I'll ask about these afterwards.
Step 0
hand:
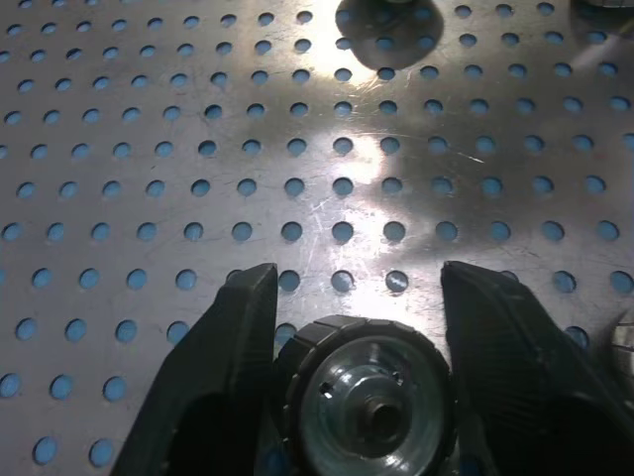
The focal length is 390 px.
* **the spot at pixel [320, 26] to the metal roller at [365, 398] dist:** 0.155 meters
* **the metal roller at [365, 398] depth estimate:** 0.078 meters
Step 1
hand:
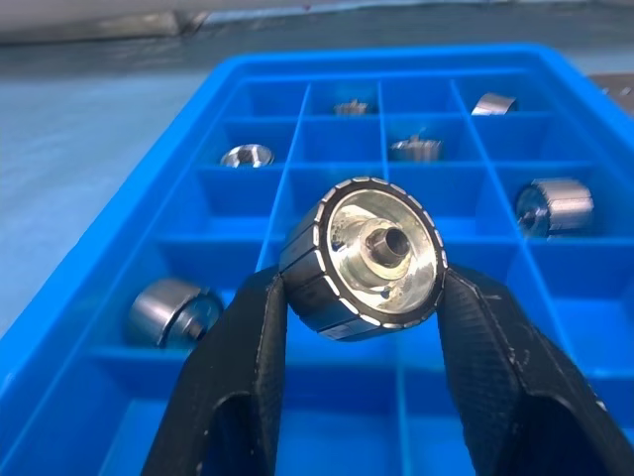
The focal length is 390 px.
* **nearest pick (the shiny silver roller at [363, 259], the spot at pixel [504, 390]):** the spot at pixel [504, 390]
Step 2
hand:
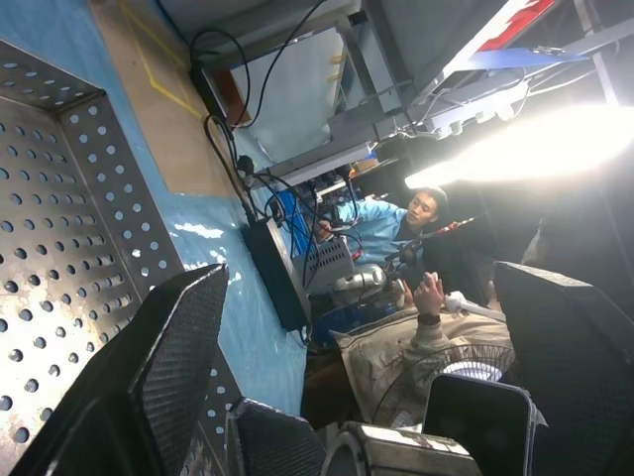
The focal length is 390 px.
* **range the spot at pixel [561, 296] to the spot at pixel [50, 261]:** 0.233 meters
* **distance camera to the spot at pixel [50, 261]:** 0.206 meters
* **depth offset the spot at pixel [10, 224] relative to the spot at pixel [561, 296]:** 0.111 meters
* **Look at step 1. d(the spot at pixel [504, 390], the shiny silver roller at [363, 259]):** 0.040 meters
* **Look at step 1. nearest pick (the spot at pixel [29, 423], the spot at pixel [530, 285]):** the spot at pixel [29, 423]
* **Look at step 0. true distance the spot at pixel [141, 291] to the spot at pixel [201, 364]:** 0.070 meters
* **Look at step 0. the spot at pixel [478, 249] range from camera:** 0.125 meters
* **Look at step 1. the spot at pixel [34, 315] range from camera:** 0.114 meters
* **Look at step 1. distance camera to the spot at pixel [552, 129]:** 0.220 meters
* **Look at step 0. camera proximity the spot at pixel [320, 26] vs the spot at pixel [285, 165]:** the spot at pixel [285, 165]
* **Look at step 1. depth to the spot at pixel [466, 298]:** 0.082 meters
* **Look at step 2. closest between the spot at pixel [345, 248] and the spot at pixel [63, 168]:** the spot at pixel [63, 168]
